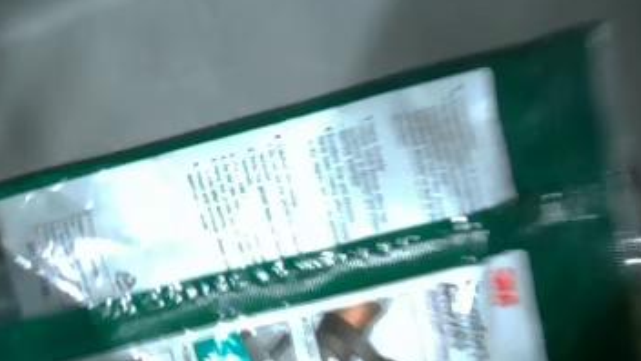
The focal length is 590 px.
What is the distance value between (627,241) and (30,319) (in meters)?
0.229

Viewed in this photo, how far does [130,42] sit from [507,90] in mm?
139

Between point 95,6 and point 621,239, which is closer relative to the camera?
point 95,6

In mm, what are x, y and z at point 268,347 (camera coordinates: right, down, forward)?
(-21, 65, 226)

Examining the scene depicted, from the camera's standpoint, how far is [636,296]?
0.238 meters

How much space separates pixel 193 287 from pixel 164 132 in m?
0.060

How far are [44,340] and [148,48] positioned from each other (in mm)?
117

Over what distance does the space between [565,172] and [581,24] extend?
0.174 ft

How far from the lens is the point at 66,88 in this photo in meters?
0.218

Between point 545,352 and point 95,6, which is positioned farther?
point 545,352

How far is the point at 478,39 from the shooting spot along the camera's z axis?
22.1 cm

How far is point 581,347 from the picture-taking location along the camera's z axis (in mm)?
239

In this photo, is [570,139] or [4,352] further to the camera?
[570,139]

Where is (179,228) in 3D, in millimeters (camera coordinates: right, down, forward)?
(-54, 19, 222)

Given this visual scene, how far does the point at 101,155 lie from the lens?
0.221m

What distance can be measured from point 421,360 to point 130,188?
0.130 m

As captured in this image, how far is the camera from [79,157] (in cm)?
22.2

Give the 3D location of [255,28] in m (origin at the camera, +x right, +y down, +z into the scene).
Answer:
(-0.024, -0.056, 0.218)

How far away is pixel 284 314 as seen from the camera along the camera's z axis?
22.6 centimetres

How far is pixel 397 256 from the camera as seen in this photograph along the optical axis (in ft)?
0.739

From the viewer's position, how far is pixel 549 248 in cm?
23.1
